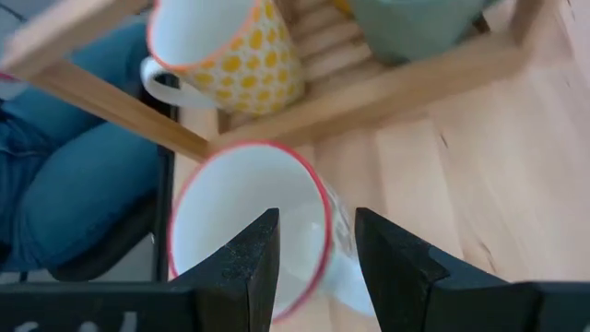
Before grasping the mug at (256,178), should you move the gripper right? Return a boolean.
False
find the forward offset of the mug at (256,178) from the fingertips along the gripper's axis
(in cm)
Something like 5.5 centimetres.
